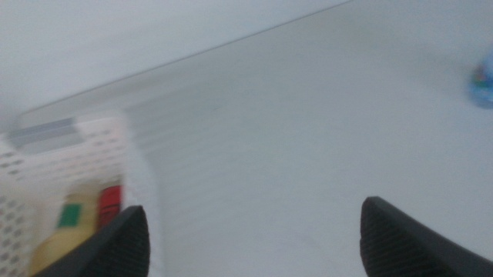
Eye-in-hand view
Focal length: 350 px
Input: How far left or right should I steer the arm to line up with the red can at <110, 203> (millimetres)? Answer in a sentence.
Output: The horizontal offset in the image from the tool tip to the red can at <110, 203> is 174 mm to the left.
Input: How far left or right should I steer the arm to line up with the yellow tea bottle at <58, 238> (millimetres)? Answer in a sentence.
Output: The horizontal offset in the image from the tool tip to the yellow tea bottle at <58, 238> is 213 mm to the left.
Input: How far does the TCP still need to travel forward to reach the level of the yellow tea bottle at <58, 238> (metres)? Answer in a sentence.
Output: For the fingertips to be even with the yellow tea bottle at <58, 238>, the arm must advance 0.225 m.
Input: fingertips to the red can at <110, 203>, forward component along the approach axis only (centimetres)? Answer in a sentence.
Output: The approach-axis offset between the TCP and the red can at <110, 203> is 28.2 cm.
